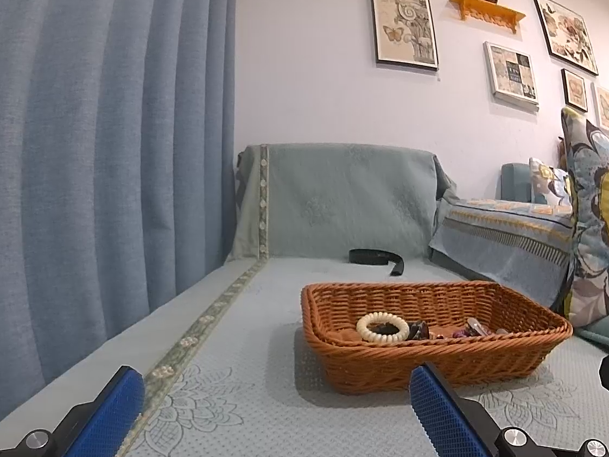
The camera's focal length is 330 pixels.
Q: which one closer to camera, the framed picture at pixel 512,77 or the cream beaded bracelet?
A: the cream beaded bracelet
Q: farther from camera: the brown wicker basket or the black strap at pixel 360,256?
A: the black strap
